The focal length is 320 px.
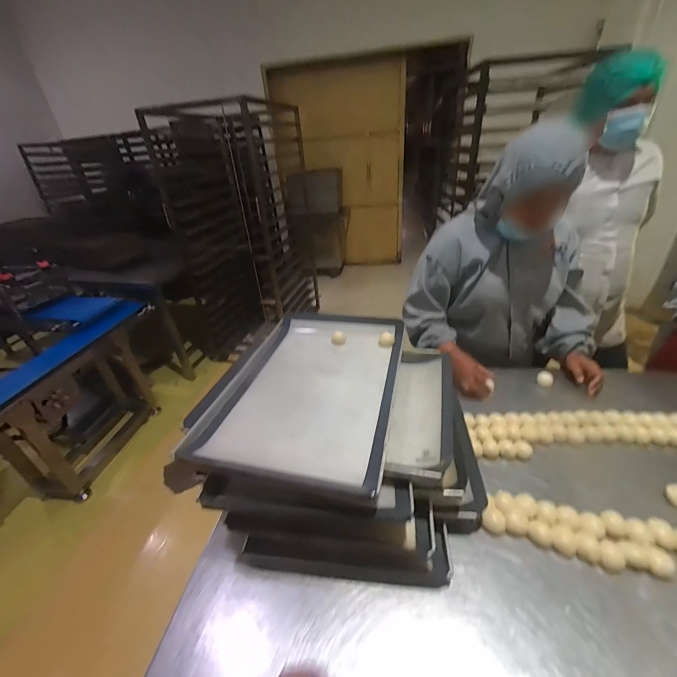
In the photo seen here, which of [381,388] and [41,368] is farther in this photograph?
[41,368]

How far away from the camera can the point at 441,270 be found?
99.7 cm

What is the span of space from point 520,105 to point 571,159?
1014mm

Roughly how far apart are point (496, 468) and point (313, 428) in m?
0.438

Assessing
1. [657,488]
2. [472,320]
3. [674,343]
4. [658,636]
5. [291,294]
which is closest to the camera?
[658,636]

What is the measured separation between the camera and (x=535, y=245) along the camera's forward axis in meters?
0.896

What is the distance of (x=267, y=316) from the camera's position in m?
2.485

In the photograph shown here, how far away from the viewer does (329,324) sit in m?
1.008

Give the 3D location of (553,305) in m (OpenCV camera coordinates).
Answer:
(0.667, -0.103, 1.005)

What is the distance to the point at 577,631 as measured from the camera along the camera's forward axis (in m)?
0.497

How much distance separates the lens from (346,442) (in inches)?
26.55

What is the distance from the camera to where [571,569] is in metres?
0.561

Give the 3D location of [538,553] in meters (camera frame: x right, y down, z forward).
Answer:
(0.363, 0.391, 0.588)

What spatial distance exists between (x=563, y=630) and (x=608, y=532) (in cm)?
20.5

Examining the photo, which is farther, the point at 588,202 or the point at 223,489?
the point at 588,202

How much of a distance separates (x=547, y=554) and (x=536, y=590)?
2.62 inches

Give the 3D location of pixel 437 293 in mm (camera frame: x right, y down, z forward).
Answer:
(317, -143, 1035)

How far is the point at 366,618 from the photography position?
0.530 meters

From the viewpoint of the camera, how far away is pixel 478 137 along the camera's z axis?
4.846 ft

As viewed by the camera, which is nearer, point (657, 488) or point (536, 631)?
point (536, 631)

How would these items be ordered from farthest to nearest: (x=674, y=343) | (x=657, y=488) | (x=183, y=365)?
(x=183, y=365), (x=674, y=343), (x=657, y=488)

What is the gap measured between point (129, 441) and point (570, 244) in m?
2.302

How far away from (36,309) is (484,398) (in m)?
2.435
